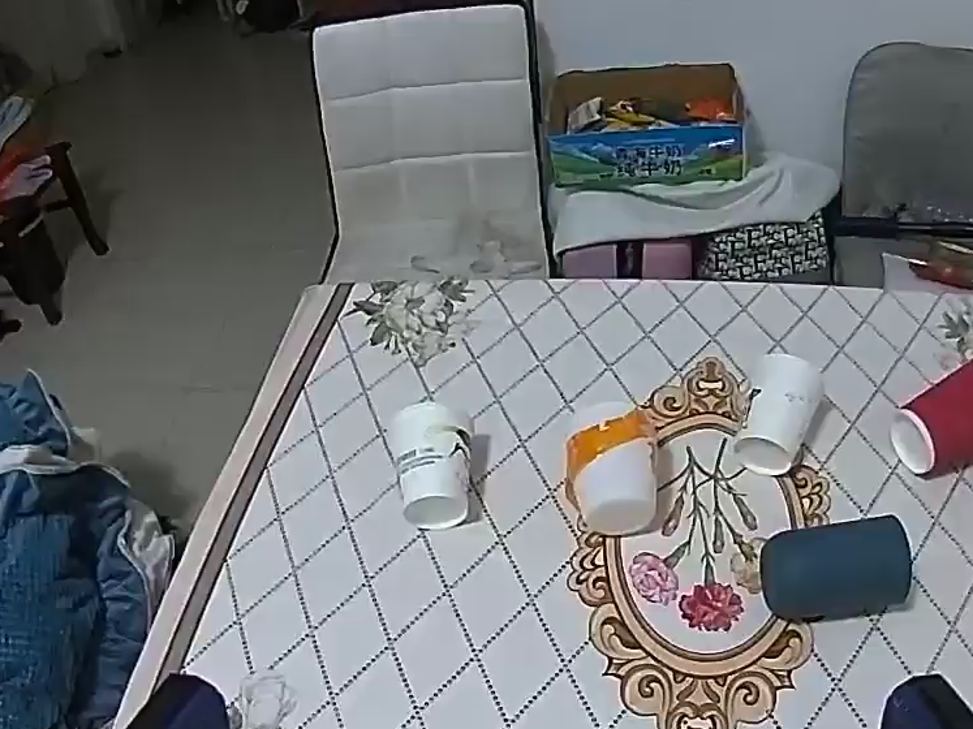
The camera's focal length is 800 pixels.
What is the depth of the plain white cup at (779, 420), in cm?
72.1
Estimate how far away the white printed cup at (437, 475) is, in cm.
68.3
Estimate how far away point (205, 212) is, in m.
2.486
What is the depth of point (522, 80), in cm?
133.0
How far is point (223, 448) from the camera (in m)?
1.757
